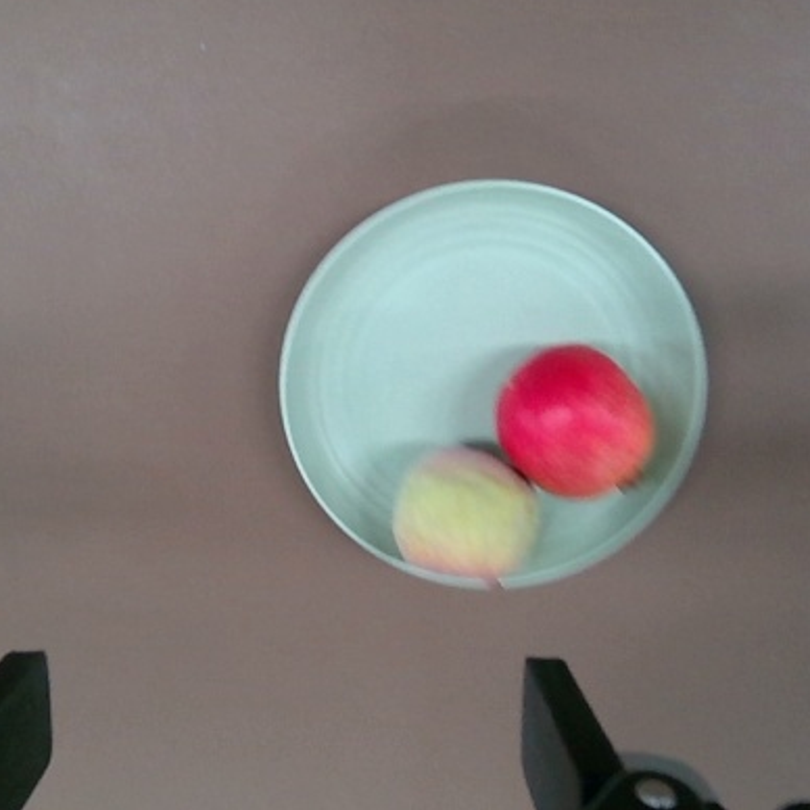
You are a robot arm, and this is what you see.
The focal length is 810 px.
> 160 millimetres of clearance, enough for the round red fruit?
Yes.
> How far should the jaws open to grab the peach?
Approximately 75 millimetres.
> For this image, determine the depth of the pale green plate.
Close to 447 millimetres.
